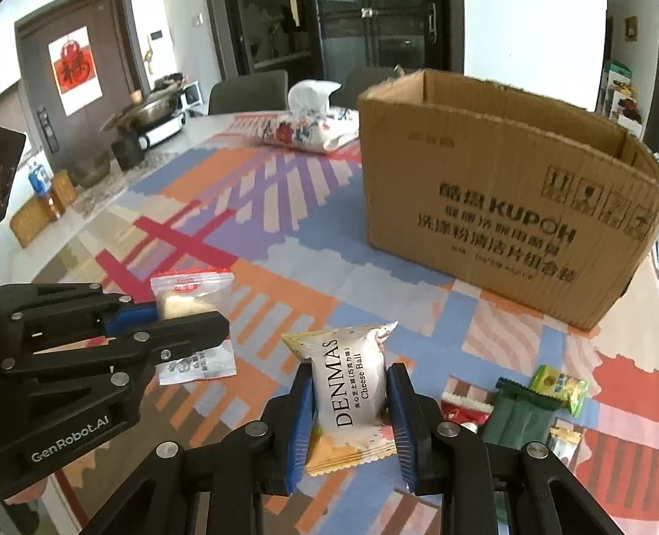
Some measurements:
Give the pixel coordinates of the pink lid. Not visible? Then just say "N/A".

N/A

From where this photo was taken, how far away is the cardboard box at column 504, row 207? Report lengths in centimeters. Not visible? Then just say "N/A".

17.6 cm

